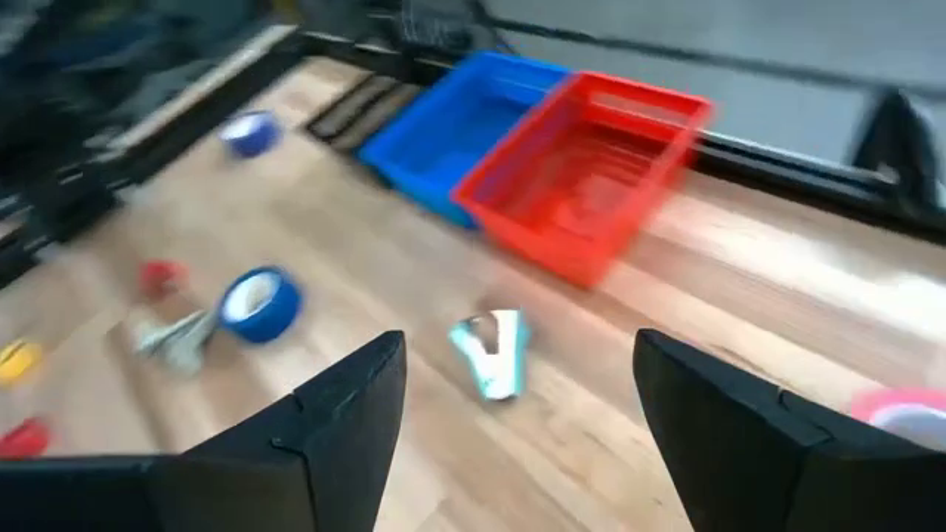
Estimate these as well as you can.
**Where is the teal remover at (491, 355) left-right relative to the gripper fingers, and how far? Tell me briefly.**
0.5 centimeters left, more or less.

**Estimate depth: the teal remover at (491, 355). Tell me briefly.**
Depth: 29.5 centimeters.

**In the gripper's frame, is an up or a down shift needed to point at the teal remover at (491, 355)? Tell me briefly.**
You'd move down.

